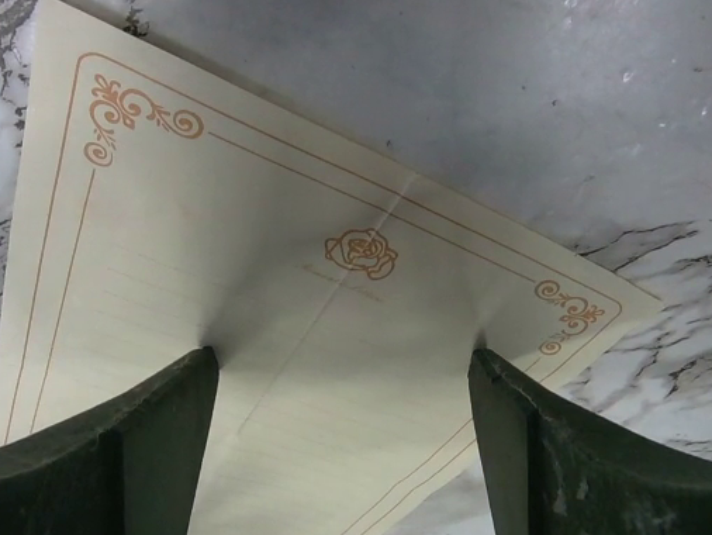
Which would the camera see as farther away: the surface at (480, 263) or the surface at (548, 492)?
The surface at (480, 263).
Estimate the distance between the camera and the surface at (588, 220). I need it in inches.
4.8 in.
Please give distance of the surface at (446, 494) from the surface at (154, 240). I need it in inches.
5.4 in.
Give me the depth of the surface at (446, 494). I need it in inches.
7.7 in.
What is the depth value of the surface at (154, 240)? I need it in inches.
5.0 in.
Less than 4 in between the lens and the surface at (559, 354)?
No.
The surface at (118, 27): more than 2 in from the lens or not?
Yes.
